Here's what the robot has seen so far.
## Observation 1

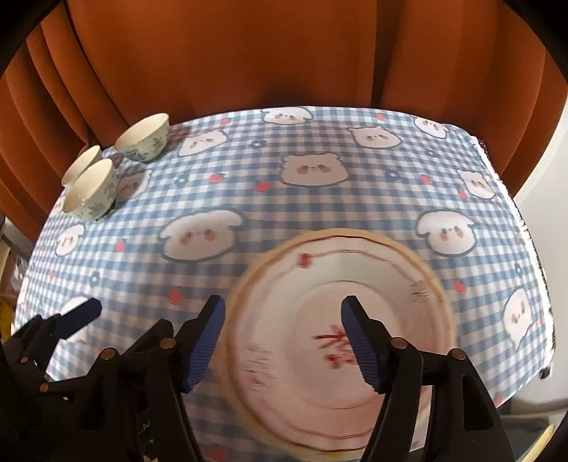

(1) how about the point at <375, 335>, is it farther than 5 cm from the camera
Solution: Yes
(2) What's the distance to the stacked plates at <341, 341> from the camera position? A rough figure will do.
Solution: 16 cm
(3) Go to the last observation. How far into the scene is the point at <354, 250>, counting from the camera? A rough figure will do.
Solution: 18 cm
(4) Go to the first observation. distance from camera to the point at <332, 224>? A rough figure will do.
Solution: 26 cm
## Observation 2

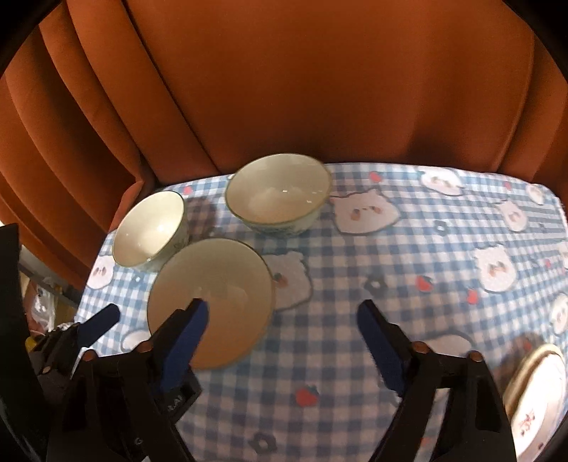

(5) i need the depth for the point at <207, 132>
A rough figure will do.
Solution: 31 cm
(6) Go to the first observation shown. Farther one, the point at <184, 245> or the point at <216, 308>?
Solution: The point at <184, 245>
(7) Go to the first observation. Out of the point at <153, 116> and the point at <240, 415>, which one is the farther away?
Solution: The point at <153, 116>
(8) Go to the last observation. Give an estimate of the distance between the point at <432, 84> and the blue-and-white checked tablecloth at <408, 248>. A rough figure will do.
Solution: 25 cm
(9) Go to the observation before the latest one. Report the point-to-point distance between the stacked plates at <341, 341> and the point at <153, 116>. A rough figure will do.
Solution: 51 cm
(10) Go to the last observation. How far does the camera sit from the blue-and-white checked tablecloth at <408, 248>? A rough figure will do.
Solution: 25 cm
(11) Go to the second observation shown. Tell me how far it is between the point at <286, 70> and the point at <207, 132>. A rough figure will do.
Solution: 16 cm
